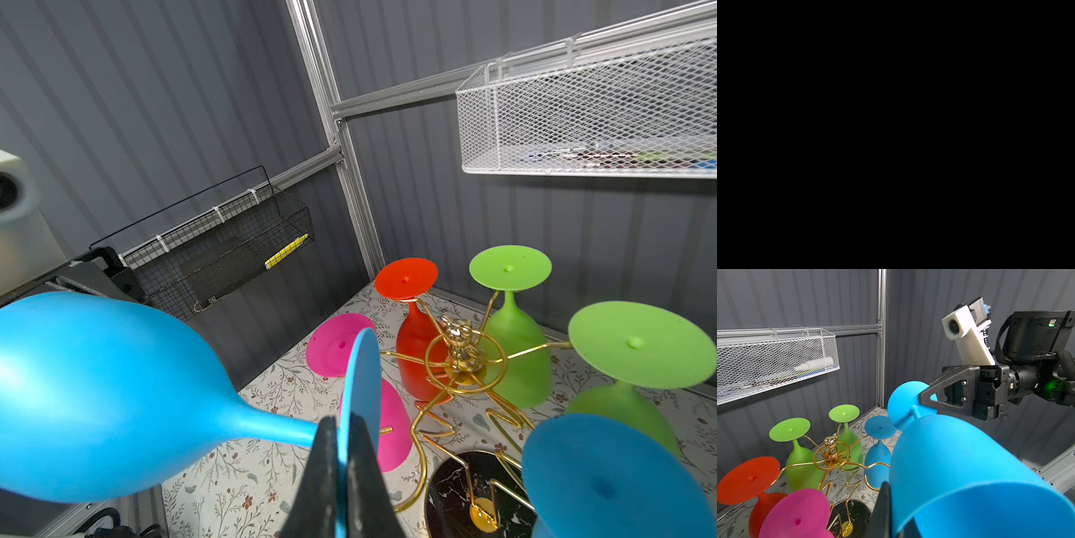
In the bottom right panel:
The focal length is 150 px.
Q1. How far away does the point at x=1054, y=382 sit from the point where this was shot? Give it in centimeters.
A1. about 24 centimeters

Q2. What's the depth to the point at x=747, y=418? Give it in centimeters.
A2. about 45 centimeters

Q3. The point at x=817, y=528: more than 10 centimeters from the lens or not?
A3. yep

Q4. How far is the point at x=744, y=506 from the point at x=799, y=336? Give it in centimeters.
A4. about 54 centimeters

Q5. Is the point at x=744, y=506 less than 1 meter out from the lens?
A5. yep

